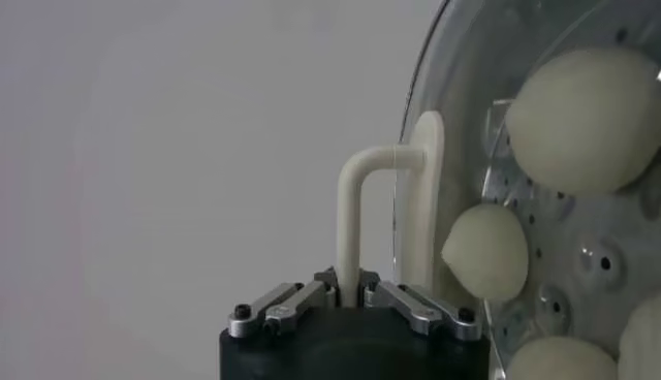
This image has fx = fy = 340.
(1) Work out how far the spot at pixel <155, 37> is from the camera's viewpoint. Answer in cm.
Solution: 52.8
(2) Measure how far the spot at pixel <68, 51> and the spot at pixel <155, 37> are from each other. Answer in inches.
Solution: 5.6
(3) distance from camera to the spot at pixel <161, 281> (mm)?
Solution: 579
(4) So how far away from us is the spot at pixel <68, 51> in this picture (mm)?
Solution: 532
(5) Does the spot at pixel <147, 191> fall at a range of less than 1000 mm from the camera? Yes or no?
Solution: Yes
